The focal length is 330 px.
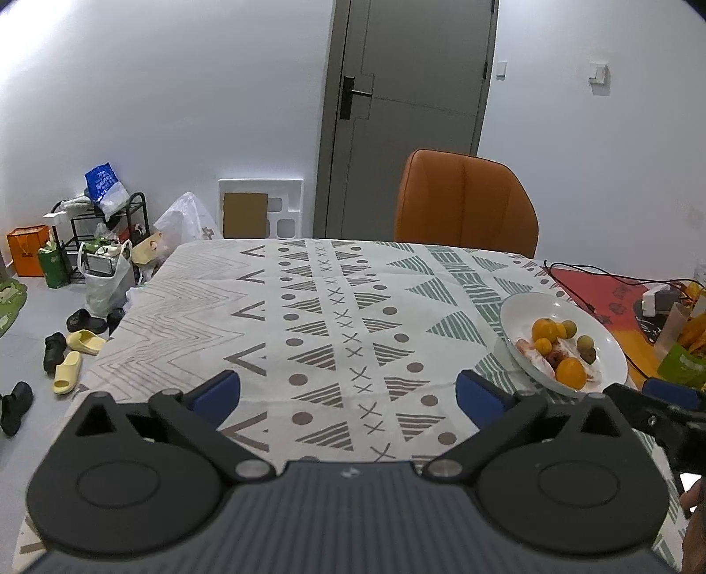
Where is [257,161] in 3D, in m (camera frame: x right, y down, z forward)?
(-0.485, -0.699, 1.572)

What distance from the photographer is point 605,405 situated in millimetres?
72

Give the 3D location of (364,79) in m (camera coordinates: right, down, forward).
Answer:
(0.074, -1.088, 1.403)

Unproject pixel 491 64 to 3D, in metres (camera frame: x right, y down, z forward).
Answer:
(0.793, -1.284, 1.369)

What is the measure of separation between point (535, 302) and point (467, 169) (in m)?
0.568

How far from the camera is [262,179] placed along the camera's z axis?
5.252 ft

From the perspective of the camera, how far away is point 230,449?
6.5cm

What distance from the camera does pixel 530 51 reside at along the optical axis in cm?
104.5

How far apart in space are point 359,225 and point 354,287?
143.9 cm

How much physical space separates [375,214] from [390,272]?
1374 millimetres

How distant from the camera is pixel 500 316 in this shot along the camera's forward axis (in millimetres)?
375

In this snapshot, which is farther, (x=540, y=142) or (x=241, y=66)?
(x=241, y=66)

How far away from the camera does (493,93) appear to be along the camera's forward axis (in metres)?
1.425

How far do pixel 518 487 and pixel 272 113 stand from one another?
174.3 centimetres

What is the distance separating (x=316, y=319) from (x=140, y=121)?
171.6cm

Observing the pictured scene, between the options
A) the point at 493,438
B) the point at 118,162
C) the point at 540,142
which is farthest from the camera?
the point at 118,162

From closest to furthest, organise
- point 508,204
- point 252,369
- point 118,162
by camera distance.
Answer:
point 252,369, point 508,204, point 118,162

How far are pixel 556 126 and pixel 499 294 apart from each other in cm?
106.0

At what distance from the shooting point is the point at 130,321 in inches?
13.51

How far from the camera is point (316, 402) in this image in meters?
0.294

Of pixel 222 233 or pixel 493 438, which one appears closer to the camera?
pixel 493 438

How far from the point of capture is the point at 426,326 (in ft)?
1.315
